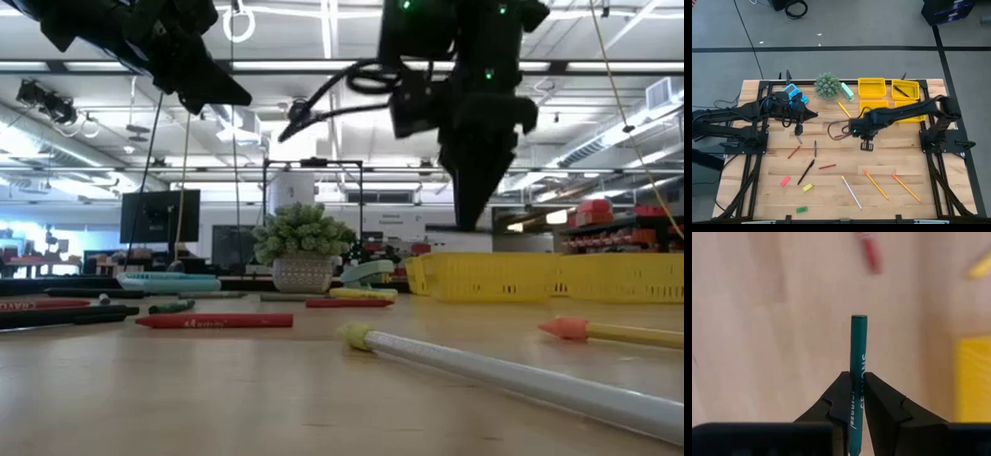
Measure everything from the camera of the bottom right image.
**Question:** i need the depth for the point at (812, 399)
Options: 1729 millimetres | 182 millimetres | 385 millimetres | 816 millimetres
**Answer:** 182 millimetres

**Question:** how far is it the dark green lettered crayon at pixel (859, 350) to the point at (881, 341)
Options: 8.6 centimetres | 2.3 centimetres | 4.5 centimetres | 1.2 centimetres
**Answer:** 8.6 centimetres

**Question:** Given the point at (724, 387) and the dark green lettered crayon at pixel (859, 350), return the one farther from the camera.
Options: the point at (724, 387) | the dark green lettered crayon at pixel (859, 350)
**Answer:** the point at (724, 387)

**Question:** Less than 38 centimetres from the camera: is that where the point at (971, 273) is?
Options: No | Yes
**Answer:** Yes

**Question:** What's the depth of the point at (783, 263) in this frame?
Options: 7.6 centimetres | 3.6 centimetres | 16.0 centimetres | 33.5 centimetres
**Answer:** 16.0 centimetres

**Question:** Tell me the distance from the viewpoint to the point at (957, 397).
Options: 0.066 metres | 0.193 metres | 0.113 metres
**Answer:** 0.193 metres

